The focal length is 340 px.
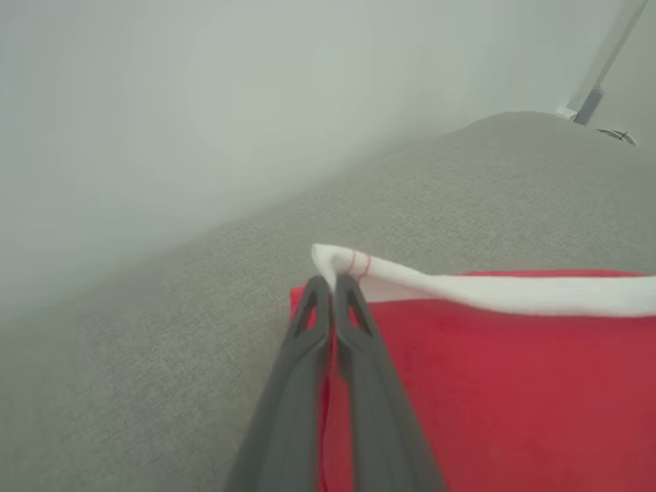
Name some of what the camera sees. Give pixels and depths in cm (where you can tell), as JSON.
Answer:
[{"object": "white band", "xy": [515, 290]}, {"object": "pale stand", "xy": [597, 89], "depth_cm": 79.5}]

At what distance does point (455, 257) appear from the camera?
23.7cm

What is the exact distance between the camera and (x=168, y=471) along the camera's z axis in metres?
0.13

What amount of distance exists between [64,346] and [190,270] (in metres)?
0.07

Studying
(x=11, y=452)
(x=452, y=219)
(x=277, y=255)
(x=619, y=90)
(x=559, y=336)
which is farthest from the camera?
(x=619, y=90)

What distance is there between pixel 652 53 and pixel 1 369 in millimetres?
1134

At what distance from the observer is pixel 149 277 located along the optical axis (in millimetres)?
208

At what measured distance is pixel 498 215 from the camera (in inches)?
11.15

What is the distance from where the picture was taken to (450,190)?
1.017 ft

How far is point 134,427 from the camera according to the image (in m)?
0.14

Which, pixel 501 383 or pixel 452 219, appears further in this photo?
pixel 452 219

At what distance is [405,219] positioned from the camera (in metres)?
0.27

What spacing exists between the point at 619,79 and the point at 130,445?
109.9 cm

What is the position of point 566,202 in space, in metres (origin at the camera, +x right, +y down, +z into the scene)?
(0.224, -0.041, 0.306)

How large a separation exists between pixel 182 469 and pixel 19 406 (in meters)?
0.08

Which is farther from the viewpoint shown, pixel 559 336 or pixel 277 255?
pixel 277 255

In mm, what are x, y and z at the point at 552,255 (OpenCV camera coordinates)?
(171, 8, 248)

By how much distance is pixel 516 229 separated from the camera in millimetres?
269
